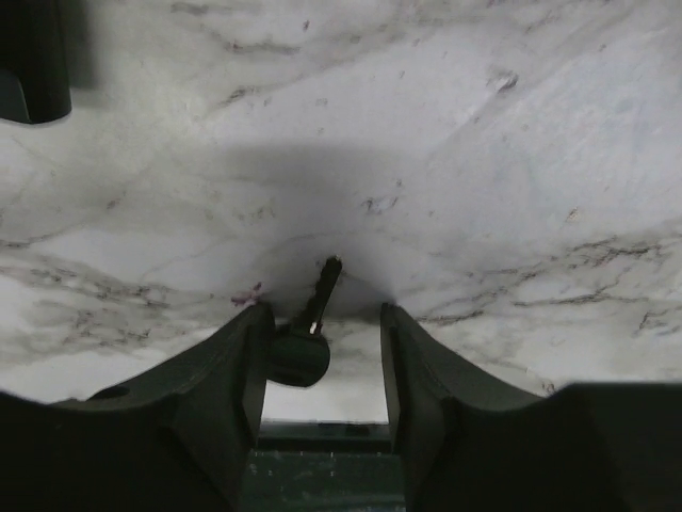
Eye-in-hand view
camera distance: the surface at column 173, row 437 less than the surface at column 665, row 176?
yes

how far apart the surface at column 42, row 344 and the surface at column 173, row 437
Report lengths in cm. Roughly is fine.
14 cm

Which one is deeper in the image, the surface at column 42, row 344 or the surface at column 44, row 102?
the surface at column 42, row 344

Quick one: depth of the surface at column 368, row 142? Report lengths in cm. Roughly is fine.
11 cm

